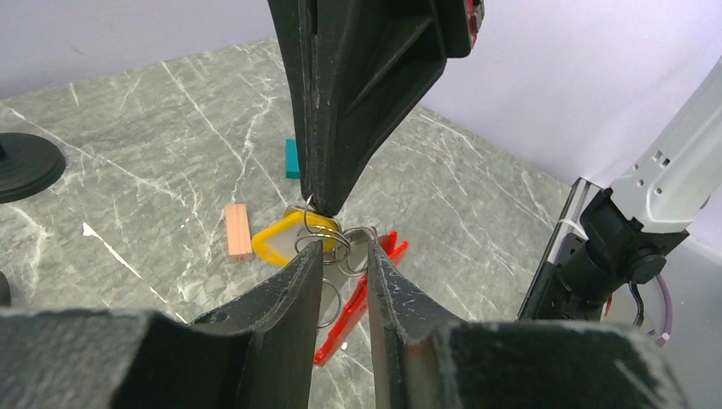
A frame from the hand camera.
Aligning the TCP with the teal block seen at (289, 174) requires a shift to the left.
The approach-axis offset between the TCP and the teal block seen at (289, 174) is 278 millimetres.
